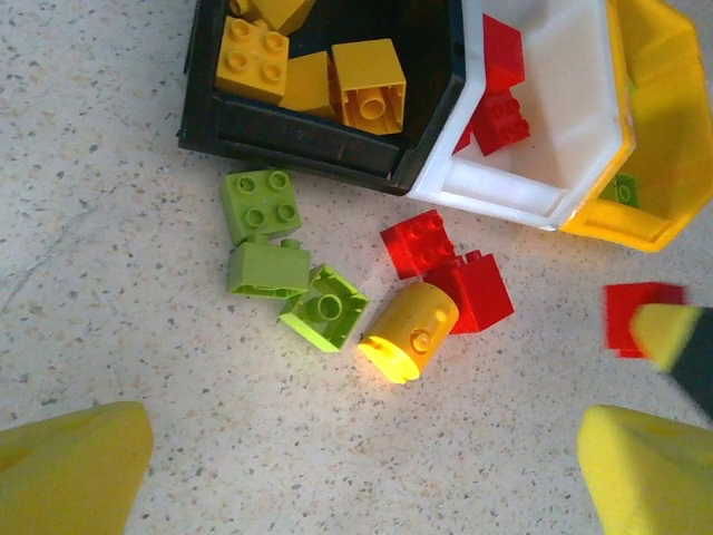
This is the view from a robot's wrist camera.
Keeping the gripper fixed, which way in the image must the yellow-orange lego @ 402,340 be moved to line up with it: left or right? left
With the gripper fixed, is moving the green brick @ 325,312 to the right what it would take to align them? Yes.
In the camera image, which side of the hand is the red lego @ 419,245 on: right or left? right
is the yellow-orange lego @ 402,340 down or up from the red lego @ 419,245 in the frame down
